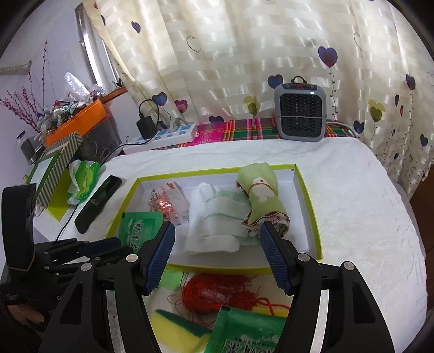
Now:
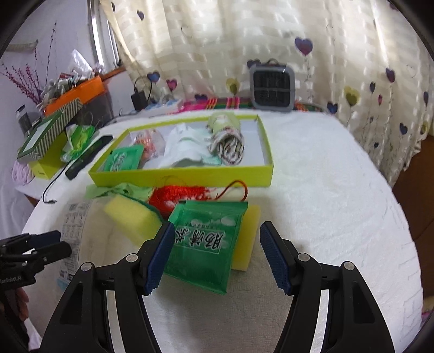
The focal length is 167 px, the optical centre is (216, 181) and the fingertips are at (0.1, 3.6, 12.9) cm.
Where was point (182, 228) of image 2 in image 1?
[232, 342]
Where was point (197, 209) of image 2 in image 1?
[244, 321]
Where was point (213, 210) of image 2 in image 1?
[263, 327]
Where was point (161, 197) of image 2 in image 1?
[195, 291]
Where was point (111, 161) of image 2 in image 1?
[126, 230]
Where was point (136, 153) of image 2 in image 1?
[155, 223]
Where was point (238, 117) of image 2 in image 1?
[272, 167]
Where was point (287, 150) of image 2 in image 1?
[328, 209]
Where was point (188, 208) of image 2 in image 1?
[234, 318]
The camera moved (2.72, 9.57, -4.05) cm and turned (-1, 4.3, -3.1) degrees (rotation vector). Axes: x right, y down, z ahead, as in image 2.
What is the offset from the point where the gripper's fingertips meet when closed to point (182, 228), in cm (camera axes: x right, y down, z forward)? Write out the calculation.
In image 1: (232, 342)
Lens distortion: too large to triangulate
Depth ~ 13.5 cm
Right of the camera ~ -2.9 cm
Down from the camera ~ 3.9 cm
Offset = (right, down, depth) - fingertips = (-2.9, 3.9, 13.5) - (0.1, 3.6, 12.9) = (-3.0, 0.3, 0.6) cm
If I closed now, would that point be between the fingertips? maybe
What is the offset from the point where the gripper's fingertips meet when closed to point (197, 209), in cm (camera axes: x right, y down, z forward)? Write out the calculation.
In image 1: (244, 321)
Lens distortion: too large to triangulate
Depth ~ 14.8 cm
Right of the camera = (x - centre x) * depth / focal length = (197 - 216) * 14.8 / 167 = -1.7 cm
Down from the camera = (y - centre y) * depth / focal length = (209 - 181) * 14.8 / 167 = 2.5 cm
Offset = (right, down, depth) - fingertips = (-1.7, 2.5, 14.8) - (0.1, 3.6, 12.9) = (-1.8, -1.1, 1.9) cm
If I closed now, would that point be between the fingertips? no
